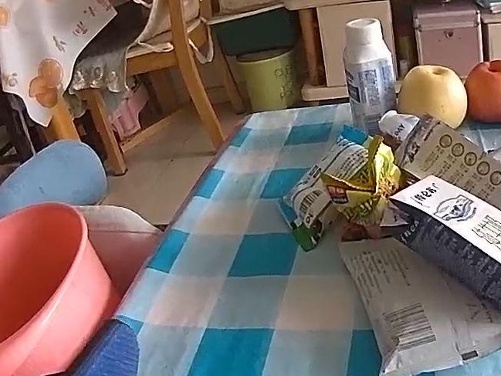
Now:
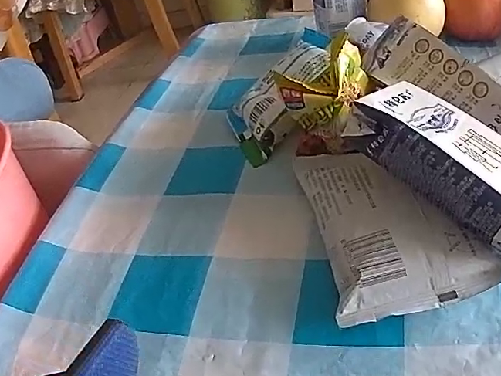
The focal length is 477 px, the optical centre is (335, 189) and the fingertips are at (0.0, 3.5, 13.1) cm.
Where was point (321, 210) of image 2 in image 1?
[364, 288]
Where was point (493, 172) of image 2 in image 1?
out of view
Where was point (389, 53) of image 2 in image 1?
[418, 148]
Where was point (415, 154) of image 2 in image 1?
[440, 241]
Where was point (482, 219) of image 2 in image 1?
[496, 292]
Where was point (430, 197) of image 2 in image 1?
[454, 275]
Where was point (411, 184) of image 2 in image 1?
[438, 264]
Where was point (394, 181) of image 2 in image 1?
[424, 262]
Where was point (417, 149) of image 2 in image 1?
[442, 237]
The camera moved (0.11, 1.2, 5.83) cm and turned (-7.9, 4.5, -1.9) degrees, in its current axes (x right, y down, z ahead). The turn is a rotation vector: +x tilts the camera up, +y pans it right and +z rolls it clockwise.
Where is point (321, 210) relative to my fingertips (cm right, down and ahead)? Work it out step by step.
Same point in image 1: (364, 288)
Lens distortion: too large to triangulate
Depth by eye ≈ 28.1 cm
Right of the camera = (x - centre x) · depth / focal length = (321 - 335) · 28.1 / 477 = -0.8 cm
Down from the camera = (y - centre y) · depth / focal length = (210 - 189) · 28.1 / 477 = 1.2 cm
From the fingertips = (right, down, depth) - fingertips = (-0.8, 1.2, 28.1) - (0.0, 3.5, 13.1) = (-0.8, -2.3, 15.0) cm
Would the fingertips close on that exact spot? no
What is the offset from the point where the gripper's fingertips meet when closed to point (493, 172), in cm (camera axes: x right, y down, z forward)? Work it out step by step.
Same point in image 1: out of view, so can't triangulate
Depth by eye ≈ 24.4 cm
Right of the camera ≈ 8.4 cm
Down from the camera ≈ -0.9 cm
From the fingertips = (right, down, depth) - fingertips = (8.4, -0.9, 24.4) - (0.0, 3.5, 13.1) = (8.4, -4.4, 11.3) cm
Would the fingertips close on that exact spot? no
